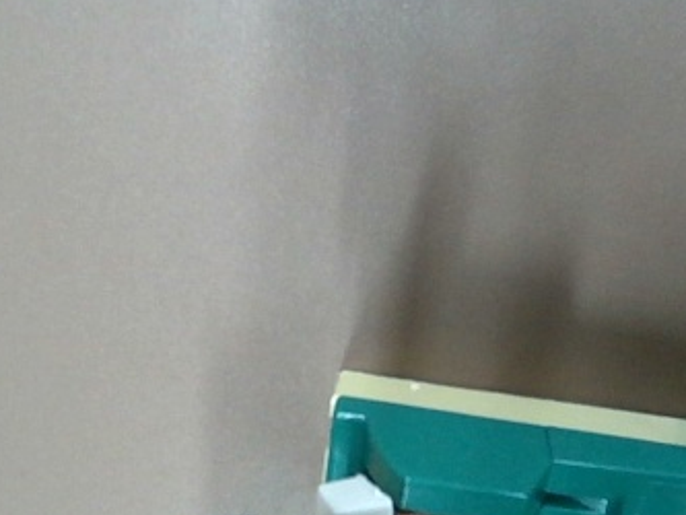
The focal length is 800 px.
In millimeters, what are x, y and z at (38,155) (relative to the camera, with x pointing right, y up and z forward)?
(-78, 26, 205)

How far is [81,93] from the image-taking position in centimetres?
20.0

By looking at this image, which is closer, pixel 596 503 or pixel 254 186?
pixel 596 503

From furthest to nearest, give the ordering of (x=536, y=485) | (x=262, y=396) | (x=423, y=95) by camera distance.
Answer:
(x=262, y=396)
(x=423, y=95)
(x=536, y=485)

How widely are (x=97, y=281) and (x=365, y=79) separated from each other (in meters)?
0.088

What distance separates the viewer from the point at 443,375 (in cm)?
20.8

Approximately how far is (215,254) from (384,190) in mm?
47

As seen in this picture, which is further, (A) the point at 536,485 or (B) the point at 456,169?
(B) the point at 456,169

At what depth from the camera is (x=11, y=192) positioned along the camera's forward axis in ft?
0.684

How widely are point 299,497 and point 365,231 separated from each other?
79mm

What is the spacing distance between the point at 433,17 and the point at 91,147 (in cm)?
9.1

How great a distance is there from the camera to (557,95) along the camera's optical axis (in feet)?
0.614

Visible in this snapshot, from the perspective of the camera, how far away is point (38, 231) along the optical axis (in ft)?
0.690

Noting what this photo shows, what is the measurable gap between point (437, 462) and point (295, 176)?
0.252 feet

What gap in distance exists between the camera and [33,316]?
0.710 feet

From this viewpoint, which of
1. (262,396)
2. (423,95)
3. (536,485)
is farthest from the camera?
(262,396)

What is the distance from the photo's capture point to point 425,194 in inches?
7.73

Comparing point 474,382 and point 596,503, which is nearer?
point 596,503

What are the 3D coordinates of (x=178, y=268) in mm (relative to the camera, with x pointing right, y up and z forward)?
(-43, -3, 208)

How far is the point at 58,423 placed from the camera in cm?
22.4

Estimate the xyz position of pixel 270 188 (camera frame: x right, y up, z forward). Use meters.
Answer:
(-0.018, 0.017, 0.200)

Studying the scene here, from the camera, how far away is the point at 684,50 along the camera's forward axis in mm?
181

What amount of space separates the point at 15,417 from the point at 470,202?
14.1 centimetres
